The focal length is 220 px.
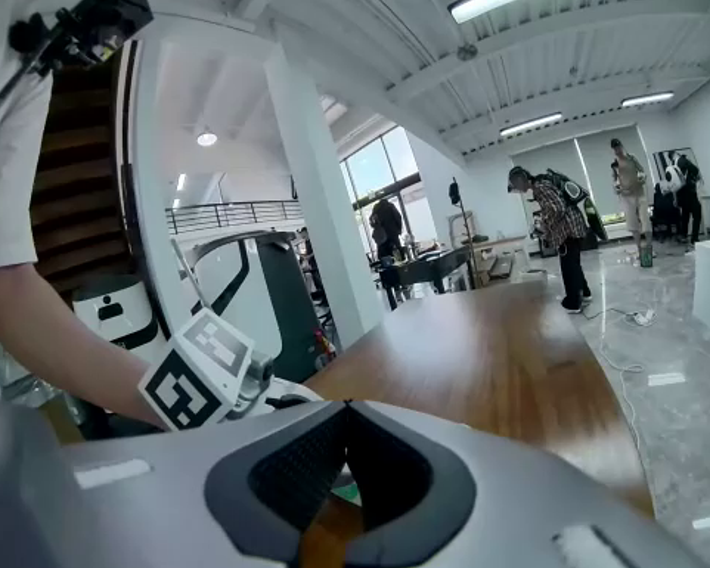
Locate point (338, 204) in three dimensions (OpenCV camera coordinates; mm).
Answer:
(-91, -456, 1237)

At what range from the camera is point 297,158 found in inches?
48.53

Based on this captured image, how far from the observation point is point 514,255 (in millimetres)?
4660

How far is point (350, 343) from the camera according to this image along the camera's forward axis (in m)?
1.347

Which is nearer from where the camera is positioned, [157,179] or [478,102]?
[157,179]

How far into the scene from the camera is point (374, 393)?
41.3 centimetres

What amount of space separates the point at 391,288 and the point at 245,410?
1652mm

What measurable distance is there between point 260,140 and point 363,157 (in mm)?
3380

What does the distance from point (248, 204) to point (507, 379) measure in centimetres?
752.4

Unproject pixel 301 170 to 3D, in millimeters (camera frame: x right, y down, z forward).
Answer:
(-312, -680, 1235)

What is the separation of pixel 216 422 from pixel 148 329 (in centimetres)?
161.7

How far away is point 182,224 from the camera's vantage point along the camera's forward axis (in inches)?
200.97

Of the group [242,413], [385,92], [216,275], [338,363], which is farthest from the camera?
[385,92]

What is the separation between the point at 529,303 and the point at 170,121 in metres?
7.101

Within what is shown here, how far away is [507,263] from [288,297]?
15.066ft

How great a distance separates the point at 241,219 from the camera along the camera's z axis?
6143 mm

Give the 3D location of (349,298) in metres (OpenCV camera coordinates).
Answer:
(-0.033, 0.083, 1.257)

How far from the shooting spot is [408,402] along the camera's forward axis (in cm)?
35.6

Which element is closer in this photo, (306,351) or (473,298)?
(473,298)

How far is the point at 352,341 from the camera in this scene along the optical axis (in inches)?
52.76

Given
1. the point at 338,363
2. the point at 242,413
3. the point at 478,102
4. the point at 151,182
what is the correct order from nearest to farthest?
the point at 242,413, the point at 338,363, the point at 151,182, the point at 478,102

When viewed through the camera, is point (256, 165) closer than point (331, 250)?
No

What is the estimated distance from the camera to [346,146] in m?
6.779
